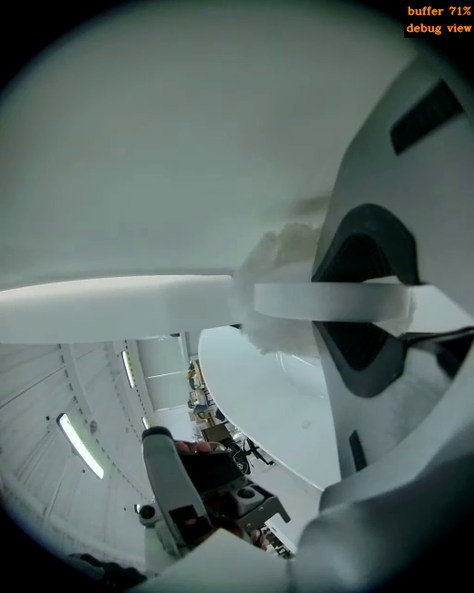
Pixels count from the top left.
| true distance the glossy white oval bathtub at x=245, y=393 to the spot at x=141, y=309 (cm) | 79.6 |
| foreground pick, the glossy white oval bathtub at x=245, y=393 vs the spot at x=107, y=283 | spot at x=107, y=283 |
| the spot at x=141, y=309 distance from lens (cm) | 35.5 |
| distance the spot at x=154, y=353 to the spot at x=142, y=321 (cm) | 563.5 |
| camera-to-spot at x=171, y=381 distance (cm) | 488.7 |
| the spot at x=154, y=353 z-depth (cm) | 469.7 |
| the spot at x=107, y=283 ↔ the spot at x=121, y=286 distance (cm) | 4.3 |
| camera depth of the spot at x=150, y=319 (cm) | 36.9 |
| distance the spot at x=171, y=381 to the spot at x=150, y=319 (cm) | 612.3 |
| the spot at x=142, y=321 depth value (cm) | 35.7 |
